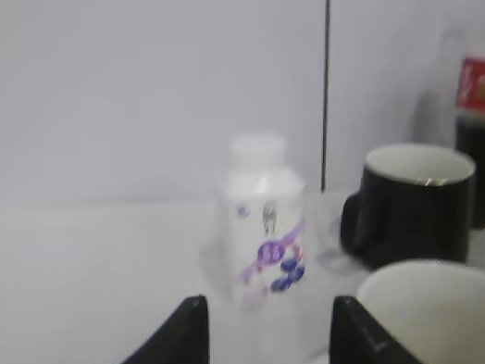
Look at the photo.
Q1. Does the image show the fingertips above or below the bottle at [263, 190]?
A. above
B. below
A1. B. below

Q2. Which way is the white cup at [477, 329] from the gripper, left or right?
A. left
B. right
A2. B. right

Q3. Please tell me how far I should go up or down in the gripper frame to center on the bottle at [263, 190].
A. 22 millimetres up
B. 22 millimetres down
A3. B. 22 millimetres down

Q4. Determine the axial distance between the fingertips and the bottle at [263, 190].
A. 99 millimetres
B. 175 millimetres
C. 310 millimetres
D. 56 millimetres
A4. B. 175 millimetres

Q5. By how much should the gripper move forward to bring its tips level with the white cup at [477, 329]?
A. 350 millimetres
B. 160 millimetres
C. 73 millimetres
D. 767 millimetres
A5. C. 73 millimetres

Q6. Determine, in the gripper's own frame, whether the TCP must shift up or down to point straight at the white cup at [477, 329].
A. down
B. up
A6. A. down

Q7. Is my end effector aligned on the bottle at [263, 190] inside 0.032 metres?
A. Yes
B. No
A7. A. Yes

